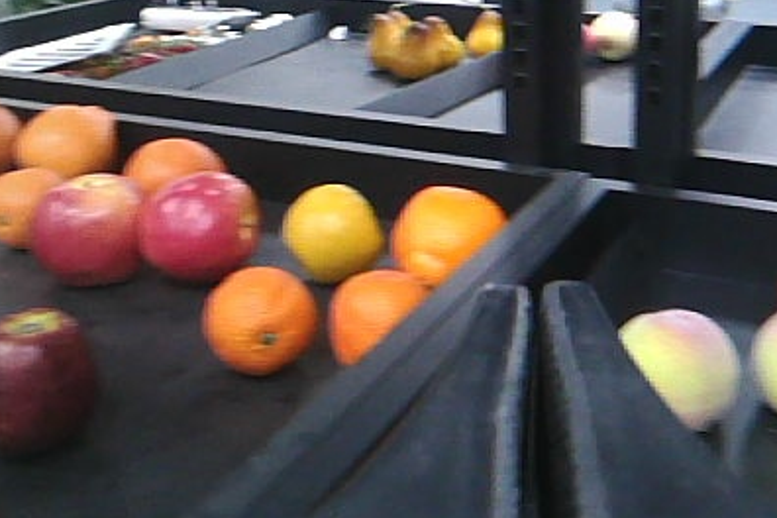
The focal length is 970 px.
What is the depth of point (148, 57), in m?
1.53
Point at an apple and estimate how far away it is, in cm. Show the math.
Location: (34, 375)
Edge pixels: (31, 309), (31, 454)
Apparent size = 454 - 309 = 145 px
Real size ≈ 8.6 cm
Depth = focal length · real size / apparent size = 970 · 8.6 / 145 = 57.5 cm
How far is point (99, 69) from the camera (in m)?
1.49
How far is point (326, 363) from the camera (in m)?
0.70
